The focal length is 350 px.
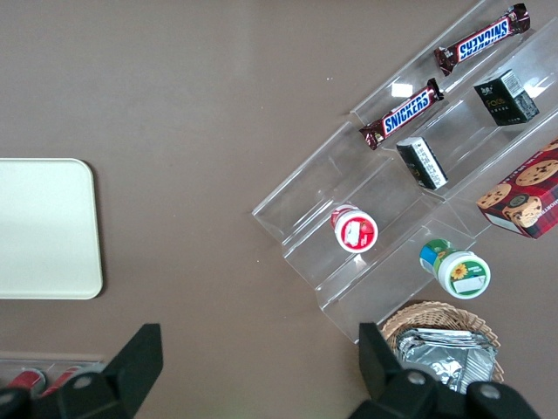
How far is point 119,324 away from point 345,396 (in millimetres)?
459

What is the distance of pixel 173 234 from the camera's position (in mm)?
625

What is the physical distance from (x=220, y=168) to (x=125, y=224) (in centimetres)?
20.0

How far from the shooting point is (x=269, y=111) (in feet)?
1.923

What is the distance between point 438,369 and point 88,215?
66.6 centimetres

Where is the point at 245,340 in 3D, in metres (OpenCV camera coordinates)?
(-0.074, 0.254, 0.658)

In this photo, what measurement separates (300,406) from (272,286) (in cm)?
25.2

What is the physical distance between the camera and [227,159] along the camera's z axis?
60.2 centimetres

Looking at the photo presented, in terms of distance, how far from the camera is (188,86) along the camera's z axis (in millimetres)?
582

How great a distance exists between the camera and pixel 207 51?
0.571m

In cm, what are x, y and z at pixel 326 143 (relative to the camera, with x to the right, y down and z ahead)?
(7.2, -10.8, 59.1)

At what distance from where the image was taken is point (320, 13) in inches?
22.03

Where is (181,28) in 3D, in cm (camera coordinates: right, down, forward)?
(-16.7, -29.0, 56.6)

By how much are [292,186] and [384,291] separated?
0.228 meters

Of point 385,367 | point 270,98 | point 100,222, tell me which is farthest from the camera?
point 100,222

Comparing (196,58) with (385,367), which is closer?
(385,367)

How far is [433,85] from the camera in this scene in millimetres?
491

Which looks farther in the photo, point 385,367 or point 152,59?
point 152,59

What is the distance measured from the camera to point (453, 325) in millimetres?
607

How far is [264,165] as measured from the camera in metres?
0.603

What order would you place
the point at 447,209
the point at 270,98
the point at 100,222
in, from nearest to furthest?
the point at 447,209
the point at 270,98
the point at 100,222

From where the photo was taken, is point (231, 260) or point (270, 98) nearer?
point (270, 98)

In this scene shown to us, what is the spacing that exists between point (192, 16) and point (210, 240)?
375mm
